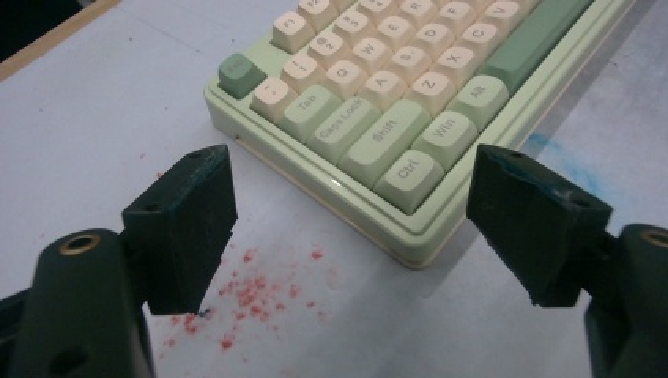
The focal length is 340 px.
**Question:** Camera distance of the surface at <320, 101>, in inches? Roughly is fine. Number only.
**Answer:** 6

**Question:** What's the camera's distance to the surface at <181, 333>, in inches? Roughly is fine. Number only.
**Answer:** 6

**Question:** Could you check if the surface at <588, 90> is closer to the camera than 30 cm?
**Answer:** yep

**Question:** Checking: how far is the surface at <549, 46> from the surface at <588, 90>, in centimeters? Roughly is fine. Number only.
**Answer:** 3

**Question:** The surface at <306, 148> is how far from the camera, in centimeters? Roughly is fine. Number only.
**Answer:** 15

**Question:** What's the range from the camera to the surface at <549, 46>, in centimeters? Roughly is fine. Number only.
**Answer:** 15

